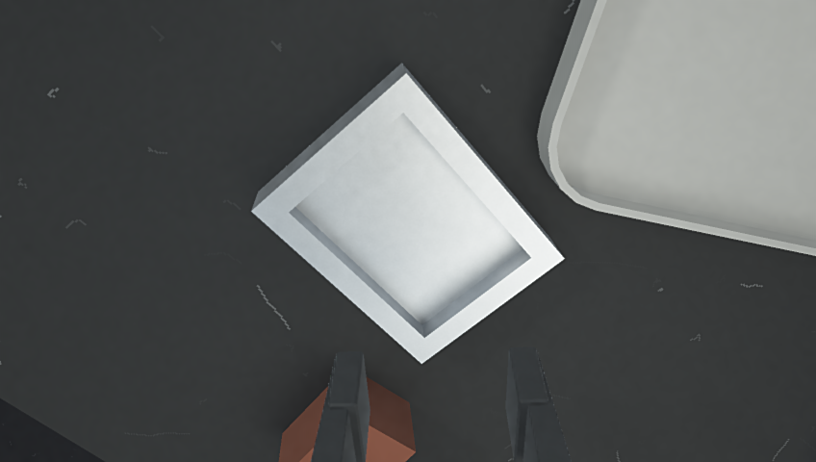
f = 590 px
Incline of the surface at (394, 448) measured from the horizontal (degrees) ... 0
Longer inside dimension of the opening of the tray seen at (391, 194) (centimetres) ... 6.7
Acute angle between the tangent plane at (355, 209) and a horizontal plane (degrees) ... 0
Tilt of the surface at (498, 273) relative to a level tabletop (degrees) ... 88
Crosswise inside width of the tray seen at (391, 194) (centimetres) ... 4.8
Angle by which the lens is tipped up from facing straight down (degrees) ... 27
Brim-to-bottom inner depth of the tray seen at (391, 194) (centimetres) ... 0.8
